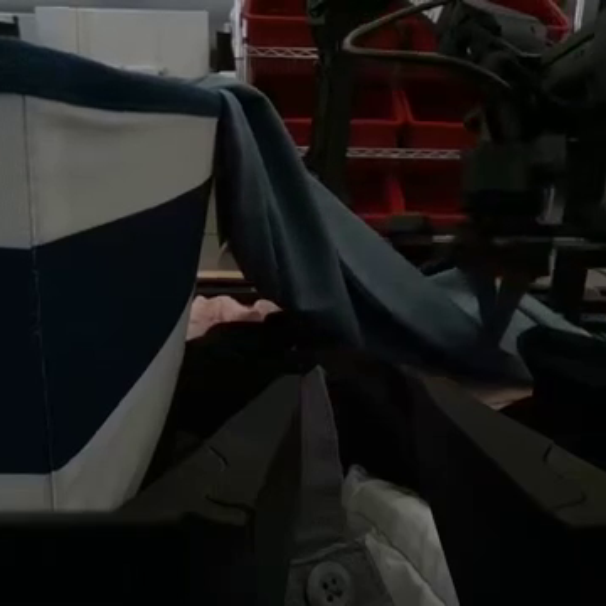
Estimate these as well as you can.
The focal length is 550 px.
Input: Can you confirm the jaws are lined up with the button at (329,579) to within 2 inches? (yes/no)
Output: No
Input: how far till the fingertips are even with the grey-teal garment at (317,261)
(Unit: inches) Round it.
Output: 7 inches
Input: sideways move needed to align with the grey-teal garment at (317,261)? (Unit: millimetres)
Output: Left by 10 millimetres
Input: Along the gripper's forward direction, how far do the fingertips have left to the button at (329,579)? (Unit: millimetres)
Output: 43 millimetres
